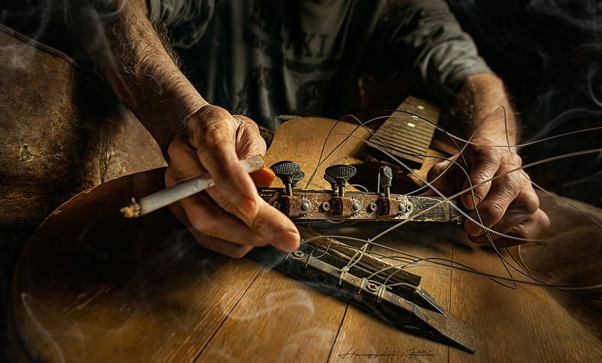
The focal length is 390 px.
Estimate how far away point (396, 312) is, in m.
0.256
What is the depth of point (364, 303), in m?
0.263
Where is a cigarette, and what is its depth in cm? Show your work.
Location: (182, 191)
Endpoints: (122, 212), (262, 160)
Span in the image = sqrt((262 - 122)^2 + (212 - 160)^2) = 149 px
True span: about 8.0 cm
Distance from the camera = focal length * true span / span in the image = 390 * 8.0 / 149 = 20.9 cm
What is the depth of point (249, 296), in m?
0.260
